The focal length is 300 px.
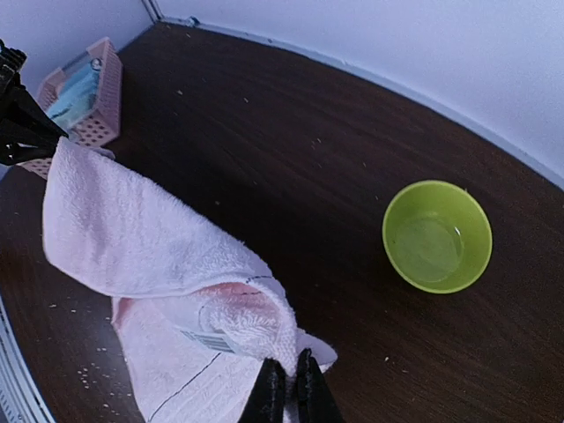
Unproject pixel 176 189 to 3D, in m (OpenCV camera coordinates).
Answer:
(-0.149, -0.027, 0.387)

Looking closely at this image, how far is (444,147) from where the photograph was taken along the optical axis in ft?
1.148

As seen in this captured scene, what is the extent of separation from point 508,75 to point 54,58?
3.095 ft

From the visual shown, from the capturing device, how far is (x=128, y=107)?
497 mm

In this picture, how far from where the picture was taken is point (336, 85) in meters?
0.425

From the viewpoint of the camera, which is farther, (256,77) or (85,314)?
(256,77)

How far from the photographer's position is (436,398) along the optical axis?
0.758 feet

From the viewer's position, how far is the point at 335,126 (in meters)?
0.391

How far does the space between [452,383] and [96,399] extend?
0.420m

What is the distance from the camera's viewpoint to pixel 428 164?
0.343m

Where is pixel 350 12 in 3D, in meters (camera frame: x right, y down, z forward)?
(0.095, -0.294, 0.373)

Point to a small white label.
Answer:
(208, 339)

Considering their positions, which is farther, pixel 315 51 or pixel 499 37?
pixel 315 51

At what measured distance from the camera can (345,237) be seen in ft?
1.057

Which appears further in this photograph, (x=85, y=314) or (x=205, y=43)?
(x=205, y=43)

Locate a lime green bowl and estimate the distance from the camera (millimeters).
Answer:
[436,236], 289 millimeters

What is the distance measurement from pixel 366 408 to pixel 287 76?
18.42 inches

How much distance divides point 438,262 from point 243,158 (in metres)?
0.272

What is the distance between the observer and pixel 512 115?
31.6 centimetres
